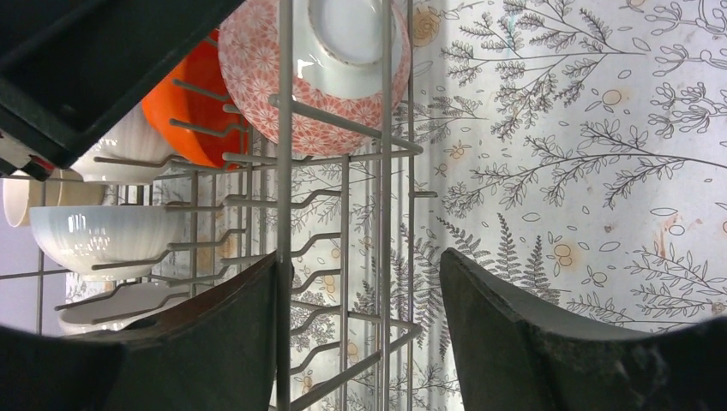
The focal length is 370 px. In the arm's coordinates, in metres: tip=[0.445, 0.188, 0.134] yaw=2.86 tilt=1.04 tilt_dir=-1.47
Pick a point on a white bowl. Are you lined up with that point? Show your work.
White bowl: pixel (87, 235)
Where the gripper would land if it went straight down: (466, 244)
Error right in the image ≈ -0.250 m
Error up in the image ≈ 0.008 m
Image right, in the arm's axes = (cos(yaw), sin(yaw)) = (cos(2.86), sin(2.86)) = (-0.961, 0.278)
Image up, in the arm's axes = (-sin(yaw), cos(yaw)) = (-0.278, -0.961)
Move = error right × image right + error up × image up = -0.250 × (-0.961, 0.278) + 0.008 × (-0.278, -0.961) = (0.238, -0.077) m
Target = tip + move = (0.445, 0.188) + (0.238, -0.077) = (0.683, 0.111) m
Length of the move = √(0.238² + (-0.077)²) = 0.250 m
Lined up (within 0.02 m)? 0.250 ≥ 0.02, so no
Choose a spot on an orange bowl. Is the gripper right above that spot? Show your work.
Orange bowl: pixel (172, 102)
Where the gripper would land if it went straight down: (466, 244)
Error right in the image ≈ -0.158 m
Error up in the image ≈ 0.097 m
Image right, in the arm's axes = (cos(yaw), sin(yaw)) = (cos(2.86), sin(2.86)) = (-0.961, 0.278)
Image up, in the arm's axes = (-sin(yaw), cos(yaw)) = (-0.278, -0.961)
Move = error right × image right + error up × image up = -0.158 × (-0.961, 0.278) + 0.097 × (-0.278, -0.961) = (0.125, -0.137) m
Target = tip + move = (0.445, 0.188) + (0.125, -0.137) = (0.570, 0.051) m
Length of the move = √(0.125² + (-0.137)²) = 0.185 m
Lined up (within 0.02 m)? 0.185 ≥ 0.02, so no
